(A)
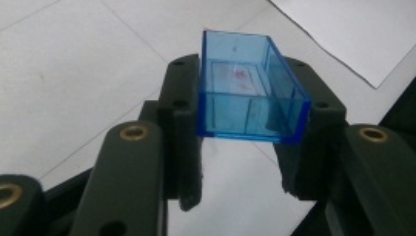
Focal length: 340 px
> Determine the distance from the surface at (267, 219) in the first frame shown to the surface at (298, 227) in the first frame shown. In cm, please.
1.8 cm
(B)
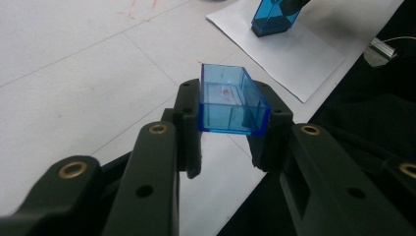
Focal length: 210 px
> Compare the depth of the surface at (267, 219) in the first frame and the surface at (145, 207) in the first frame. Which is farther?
the surface at (267, 219) in the first frame
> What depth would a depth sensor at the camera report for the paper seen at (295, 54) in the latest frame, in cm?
25.9 cm
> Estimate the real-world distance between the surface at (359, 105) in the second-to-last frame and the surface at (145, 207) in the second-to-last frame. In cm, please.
19.0 cm
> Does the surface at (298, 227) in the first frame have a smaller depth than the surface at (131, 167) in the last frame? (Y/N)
N
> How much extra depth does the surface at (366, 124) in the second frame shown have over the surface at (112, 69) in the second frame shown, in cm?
4.9 cm
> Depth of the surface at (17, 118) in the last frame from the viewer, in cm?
16.1 cm
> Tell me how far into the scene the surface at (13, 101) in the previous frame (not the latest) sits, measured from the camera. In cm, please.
18.2 cm
